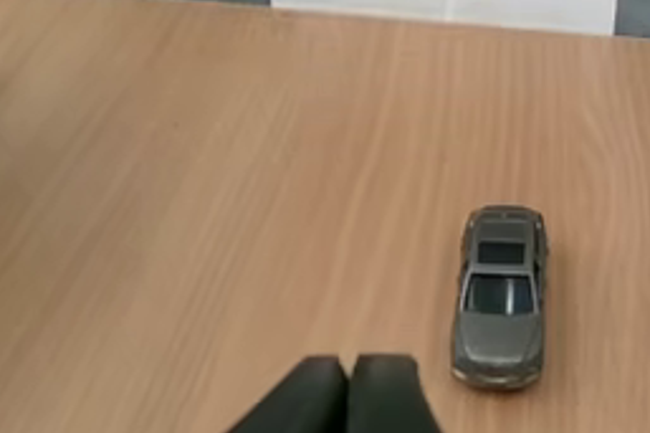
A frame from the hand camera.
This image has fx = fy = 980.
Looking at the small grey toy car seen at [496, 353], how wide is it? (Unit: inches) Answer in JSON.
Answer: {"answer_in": 1.0}
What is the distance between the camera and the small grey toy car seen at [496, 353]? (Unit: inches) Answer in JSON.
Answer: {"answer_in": 10.5}
